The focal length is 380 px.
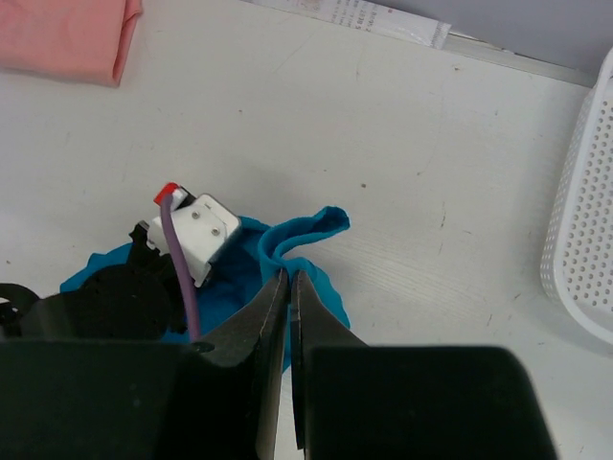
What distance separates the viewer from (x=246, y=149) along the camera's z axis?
53.0 centimetres

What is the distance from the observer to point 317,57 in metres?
0.537

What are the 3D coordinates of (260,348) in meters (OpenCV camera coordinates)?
(-0.009, 0.022, 0.075)

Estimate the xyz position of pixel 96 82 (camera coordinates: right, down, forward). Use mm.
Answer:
(-323, -234, 569)

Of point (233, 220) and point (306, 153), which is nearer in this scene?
point (233, 220)

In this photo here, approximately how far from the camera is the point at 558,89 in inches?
19.17

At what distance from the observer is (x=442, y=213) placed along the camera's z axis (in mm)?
483

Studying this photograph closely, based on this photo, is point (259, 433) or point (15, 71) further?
point (15, 71)

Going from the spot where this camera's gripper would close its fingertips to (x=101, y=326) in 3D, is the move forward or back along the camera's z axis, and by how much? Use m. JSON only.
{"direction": "forward", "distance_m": 0.062}

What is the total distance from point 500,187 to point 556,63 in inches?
7.91

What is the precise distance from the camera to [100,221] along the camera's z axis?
0.542m

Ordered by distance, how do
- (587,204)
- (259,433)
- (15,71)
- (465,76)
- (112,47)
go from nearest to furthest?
(259,433) → (587,204) → (465,76) → (112,47) → (15,71)

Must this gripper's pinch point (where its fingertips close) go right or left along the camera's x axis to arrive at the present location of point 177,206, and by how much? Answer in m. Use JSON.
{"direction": "left", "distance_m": 0.092}

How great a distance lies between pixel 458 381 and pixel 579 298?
52.2 cm

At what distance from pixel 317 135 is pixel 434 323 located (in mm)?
291

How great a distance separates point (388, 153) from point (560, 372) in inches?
13.32

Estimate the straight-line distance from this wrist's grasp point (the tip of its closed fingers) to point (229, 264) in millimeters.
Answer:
334

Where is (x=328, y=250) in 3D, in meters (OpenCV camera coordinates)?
(0.028, 0.019, 0.494)

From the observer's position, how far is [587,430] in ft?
1.401

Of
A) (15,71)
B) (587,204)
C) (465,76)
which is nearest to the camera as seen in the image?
(587,204)

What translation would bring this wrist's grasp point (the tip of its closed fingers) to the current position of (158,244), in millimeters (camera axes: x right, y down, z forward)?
(-122, -9, 174)

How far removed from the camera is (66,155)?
565mm

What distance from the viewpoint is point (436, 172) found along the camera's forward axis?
492 mm

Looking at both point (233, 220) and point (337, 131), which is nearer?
point (233, 220)

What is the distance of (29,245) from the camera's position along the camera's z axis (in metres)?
0.551

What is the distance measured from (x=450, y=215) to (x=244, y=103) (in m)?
0.326

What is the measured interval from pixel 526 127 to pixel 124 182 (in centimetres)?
56.0
